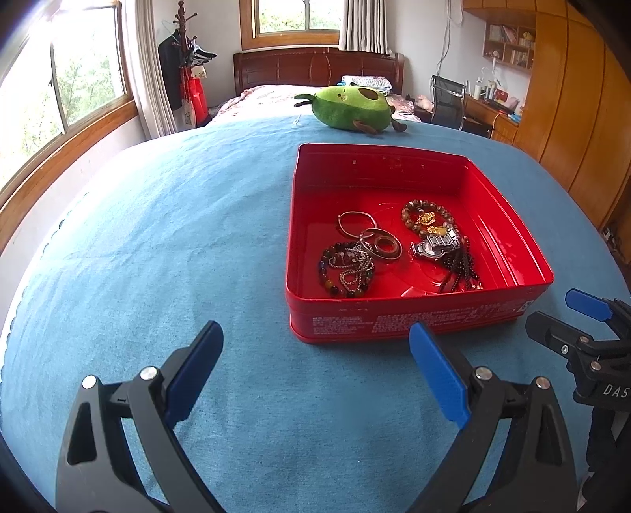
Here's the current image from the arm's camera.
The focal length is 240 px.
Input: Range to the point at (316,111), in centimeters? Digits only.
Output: 46.0
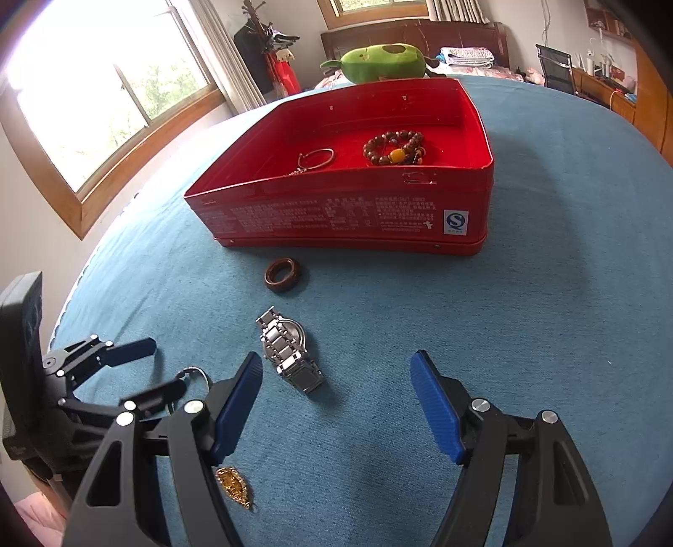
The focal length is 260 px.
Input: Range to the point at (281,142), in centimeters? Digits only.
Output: 31.5
